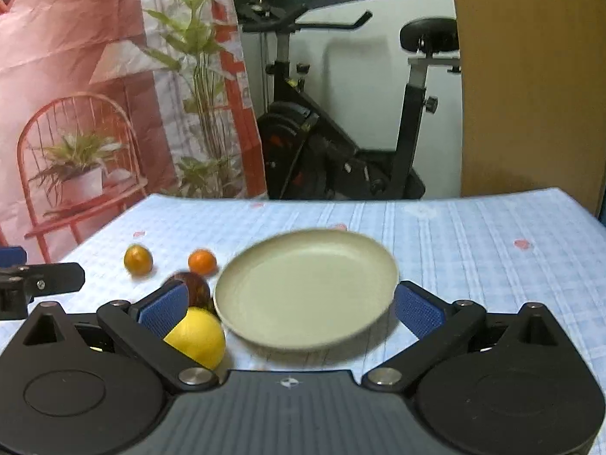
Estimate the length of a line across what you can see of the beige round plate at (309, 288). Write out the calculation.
Physical size ≈ 18.9 cm
Edge pixels: (217, 310), (397, 269)
Size in the image = √((397 - 217)² + (310 - 269)²) = 185 px
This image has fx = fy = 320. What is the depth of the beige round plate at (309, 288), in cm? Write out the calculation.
Depth = focal length × physical size / size in the image = 320 × 18.9 / 185 = 32.7 cm
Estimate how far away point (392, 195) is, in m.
1.096
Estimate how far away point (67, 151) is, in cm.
78.4
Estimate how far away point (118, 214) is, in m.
0.946
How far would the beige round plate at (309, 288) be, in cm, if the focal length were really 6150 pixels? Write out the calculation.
Depth = focal length × physical size / size in the image = 6150 × 18.9 / 185 = 628.3 cm
